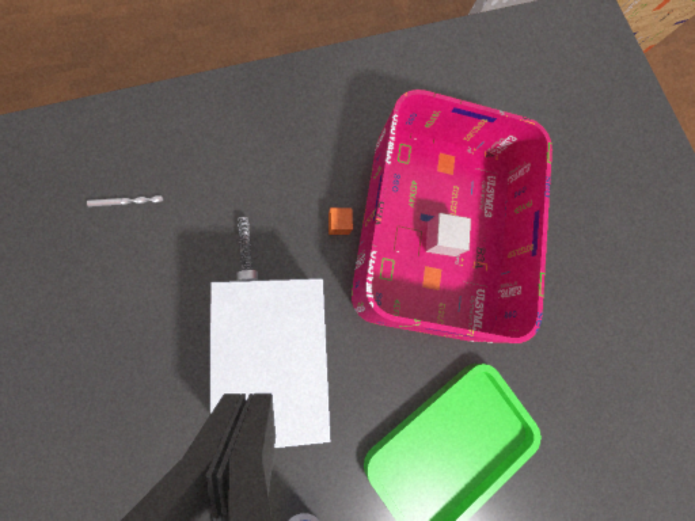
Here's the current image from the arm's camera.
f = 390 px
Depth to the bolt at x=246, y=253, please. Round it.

43 centimetres.

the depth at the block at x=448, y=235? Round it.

45 centimetres.

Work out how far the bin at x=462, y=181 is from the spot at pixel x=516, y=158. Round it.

7 centimetres.

